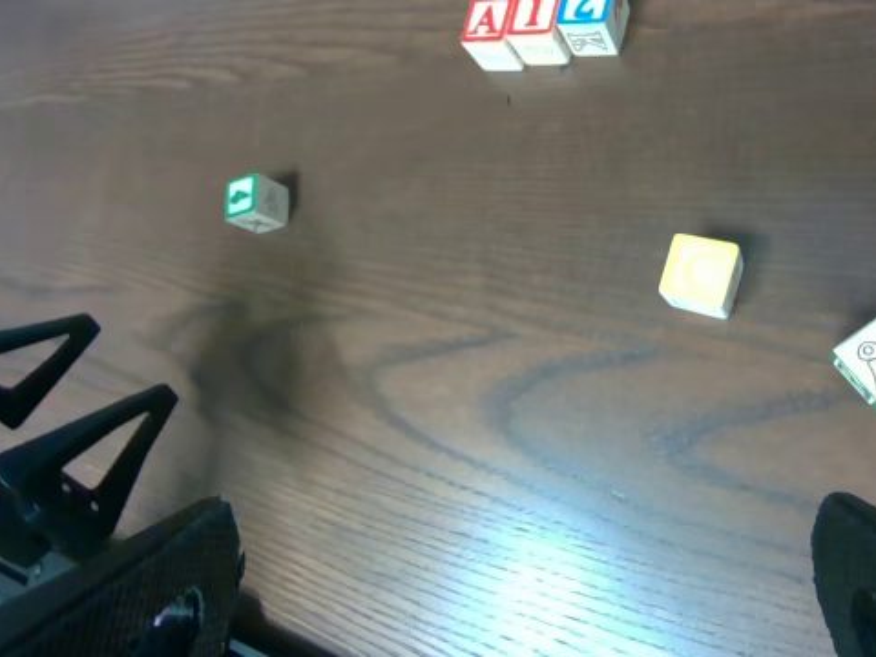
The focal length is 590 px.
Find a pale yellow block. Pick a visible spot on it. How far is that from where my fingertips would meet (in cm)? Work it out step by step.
Where the fingertips would meet: at (515, 543), depth ~ 9.5 cm
Pale yellow block: at (701, 267), depth ~ 26.2 cm
Forward = object depth - fingertip depth = 26.2 - 9.5 = 16.7 cm
Right of the fingertips ~ 8.2 cm
Down from the fingertips ~ -6.1 cm
Straight-line distance = sqrt(forward**2 + right**2 + down**2) = sqrt(16.7**2 + 8.2**2 + (-6.1)**2) = 19.6 cm
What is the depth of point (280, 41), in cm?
46.3
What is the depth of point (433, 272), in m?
0.361
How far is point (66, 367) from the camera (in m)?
0.350
